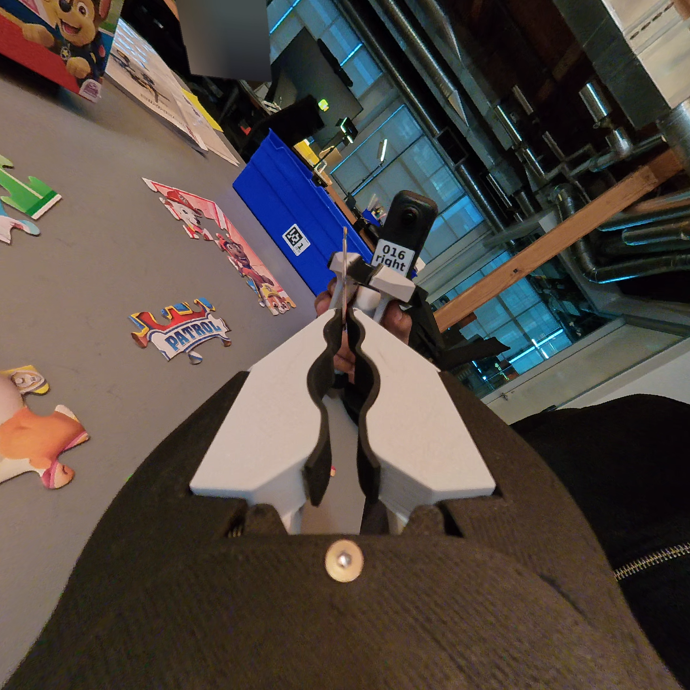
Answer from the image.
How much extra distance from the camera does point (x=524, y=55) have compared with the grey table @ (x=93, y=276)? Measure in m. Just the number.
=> 3.192
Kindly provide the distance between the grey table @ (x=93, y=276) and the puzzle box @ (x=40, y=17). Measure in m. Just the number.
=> 0.192
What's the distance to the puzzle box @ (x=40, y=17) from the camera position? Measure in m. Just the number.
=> 0.214
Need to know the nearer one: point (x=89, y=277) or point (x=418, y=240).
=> point (x=89, y=277)
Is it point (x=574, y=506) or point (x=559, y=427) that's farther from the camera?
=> point (x=559, y=427)
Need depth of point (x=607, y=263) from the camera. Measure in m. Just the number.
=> 3.516
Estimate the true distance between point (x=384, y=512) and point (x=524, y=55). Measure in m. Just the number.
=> 4.864
